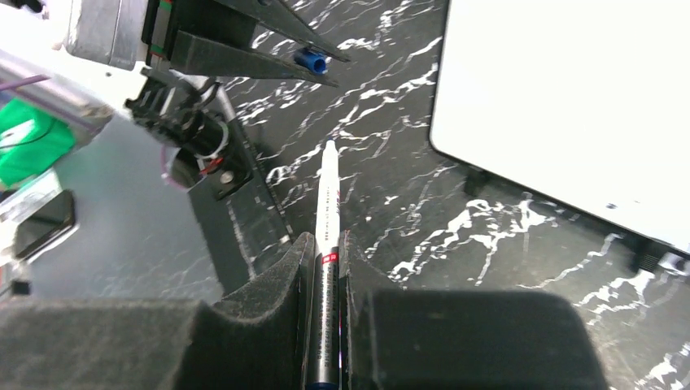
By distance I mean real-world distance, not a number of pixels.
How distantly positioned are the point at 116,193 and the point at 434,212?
1.859 ft

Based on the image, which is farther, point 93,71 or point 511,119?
point 93,71

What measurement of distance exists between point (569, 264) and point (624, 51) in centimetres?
18.6

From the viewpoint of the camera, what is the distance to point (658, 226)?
0.907 feet

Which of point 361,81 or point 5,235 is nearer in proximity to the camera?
point 361,81

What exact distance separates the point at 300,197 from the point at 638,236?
35.7 cm

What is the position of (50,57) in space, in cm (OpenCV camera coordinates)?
(-32.7, -15.7, 38.7)

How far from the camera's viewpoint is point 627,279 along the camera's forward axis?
305 mm

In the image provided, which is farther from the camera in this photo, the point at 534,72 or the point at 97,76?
the point at 97,76

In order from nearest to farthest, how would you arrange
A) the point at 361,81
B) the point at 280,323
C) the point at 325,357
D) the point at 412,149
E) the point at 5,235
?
the point at 280,323 < the point at 325,357 < the point at 412,149 < the point at 361,81 < the point at 5,235

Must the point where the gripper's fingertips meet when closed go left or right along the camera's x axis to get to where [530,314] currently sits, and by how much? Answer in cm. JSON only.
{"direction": "right", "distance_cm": 2.5}

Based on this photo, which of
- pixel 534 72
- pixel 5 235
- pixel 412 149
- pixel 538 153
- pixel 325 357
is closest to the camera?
pixel 325 357

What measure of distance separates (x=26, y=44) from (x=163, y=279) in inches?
12.91

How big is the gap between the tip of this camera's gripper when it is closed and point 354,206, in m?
0.285

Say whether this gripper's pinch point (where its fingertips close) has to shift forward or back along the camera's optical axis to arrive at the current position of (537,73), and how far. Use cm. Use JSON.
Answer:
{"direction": "forward", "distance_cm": 13.1}

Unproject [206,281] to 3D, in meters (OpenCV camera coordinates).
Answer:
(-0.192, 0.114, 0.485)

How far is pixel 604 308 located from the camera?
1.001ft

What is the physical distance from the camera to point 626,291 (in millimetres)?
304

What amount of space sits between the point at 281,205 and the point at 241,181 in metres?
0.085

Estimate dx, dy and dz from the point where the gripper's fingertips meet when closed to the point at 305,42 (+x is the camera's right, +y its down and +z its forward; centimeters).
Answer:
(-1.9, -12.3, 8.7)

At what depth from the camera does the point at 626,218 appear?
291 mm

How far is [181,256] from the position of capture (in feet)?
1.701

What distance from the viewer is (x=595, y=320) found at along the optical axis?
305mm

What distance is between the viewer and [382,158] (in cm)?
44.2

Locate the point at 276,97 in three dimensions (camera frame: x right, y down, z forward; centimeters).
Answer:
(-10.9, -16.0, 55.3)

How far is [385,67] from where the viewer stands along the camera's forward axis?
49.0 centimetres

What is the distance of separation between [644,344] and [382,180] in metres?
0.286
